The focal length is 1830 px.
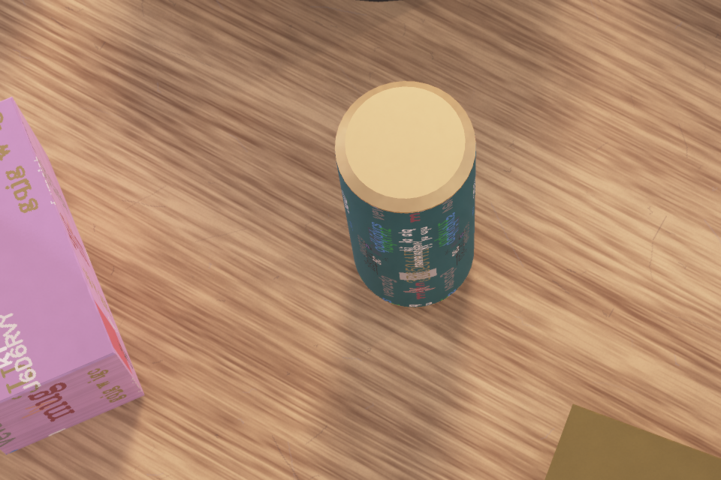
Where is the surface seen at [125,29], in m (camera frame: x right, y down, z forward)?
(-0.109, -0.098, 0.853)

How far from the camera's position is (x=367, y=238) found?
0.725m

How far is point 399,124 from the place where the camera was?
2.251ft

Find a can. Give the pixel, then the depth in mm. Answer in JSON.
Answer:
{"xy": [408, 191], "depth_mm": 678}

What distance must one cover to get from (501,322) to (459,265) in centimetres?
4.4

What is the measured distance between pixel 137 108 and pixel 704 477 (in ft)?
0.995

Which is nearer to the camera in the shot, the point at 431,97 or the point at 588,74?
the point at 431,97

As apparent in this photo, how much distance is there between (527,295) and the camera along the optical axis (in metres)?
0.802

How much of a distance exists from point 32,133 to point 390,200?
19.8 cm

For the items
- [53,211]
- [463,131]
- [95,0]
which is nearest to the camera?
[463,131]

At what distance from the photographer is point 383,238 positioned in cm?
71.3

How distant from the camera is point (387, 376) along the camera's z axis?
79.4cm

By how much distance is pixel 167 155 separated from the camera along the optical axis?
83.2cm

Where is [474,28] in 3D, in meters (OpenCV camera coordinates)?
(0.052, -0.097, 0.844)

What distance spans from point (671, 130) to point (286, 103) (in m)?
0.175

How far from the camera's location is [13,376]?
728 mm

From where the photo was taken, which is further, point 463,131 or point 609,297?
point 609,297

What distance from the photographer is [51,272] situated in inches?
29.18
